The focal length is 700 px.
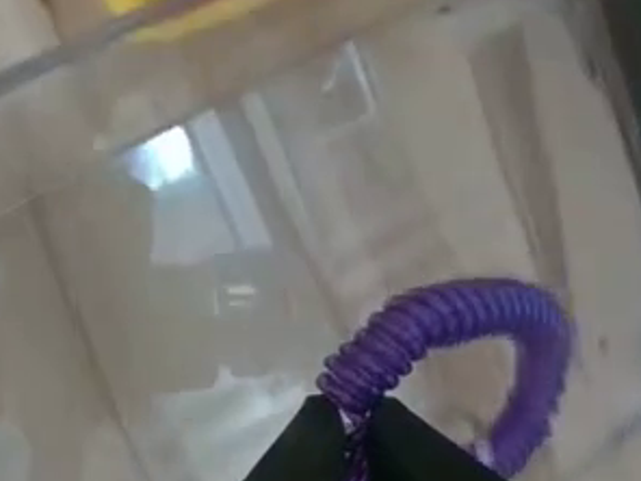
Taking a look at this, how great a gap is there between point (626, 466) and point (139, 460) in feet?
0.499

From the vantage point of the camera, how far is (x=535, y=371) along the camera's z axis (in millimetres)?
142

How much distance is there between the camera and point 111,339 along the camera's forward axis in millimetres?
169

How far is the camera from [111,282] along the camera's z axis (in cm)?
16.9

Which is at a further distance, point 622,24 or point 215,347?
point 622,24

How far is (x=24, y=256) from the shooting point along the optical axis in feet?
0.534

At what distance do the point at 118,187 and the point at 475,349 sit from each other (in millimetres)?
109

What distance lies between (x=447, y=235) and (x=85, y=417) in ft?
0.354

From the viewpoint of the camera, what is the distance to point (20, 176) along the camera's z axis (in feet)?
0.534

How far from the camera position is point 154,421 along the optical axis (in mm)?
173

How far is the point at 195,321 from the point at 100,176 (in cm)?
4.2

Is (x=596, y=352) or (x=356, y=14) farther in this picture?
(x=596, y=352)

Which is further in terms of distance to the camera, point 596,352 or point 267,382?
point 596,352

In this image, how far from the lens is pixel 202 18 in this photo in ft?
0.575

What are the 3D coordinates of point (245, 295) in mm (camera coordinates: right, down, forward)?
(-19, 14, 180)

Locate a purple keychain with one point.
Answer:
[458, 349]

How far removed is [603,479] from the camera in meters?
0.219

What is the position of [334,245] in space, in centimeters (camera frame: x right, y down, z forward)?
(0.3, 0.2, 18.9)
